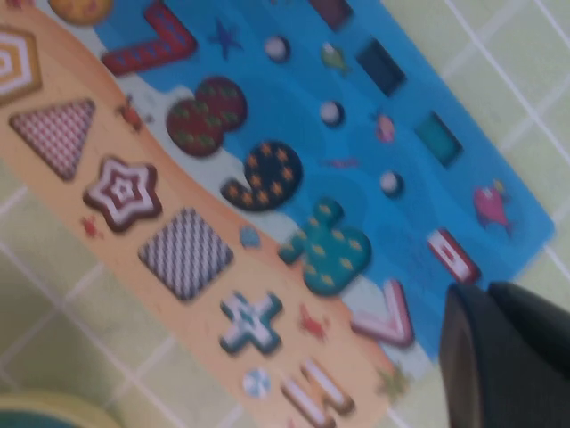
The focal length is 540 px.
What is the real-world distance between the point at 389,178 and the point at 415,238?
0.035m

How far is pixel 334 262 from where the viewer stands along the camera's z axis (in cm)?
28.4

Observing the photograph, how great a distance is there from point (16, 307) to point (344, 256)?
6.42 inches

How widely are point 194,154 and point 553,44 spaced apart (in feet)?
0.688

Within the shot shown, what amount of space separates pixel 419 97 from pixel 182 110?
124mm

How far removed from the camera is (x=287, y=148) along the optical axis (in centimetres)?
27.6

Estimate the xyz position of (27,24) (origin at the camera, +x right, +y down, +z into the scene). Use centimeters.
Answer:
(-11.6, -9.1, 25.2)

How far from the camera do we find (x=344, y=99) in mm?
280

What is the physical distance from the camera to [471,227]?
0.967ft

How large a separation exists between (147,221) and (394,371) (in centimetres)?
15.4

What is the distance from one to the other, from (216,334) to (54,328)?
0.078 meters

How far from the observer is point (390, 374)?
0.293 m

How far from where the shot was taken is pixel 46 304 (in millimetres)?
261

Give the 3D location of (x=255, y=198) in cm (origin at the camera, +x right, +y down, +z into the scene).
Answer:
(-1.2, -1.1, 27.5)

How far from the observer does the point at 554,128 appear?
0.306m

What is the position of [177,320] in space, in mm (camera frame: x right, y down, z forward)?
(-51, 51, 273)

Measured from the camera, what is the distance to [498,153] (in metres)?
0.298

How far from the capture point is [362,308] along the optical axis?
0.953 feet
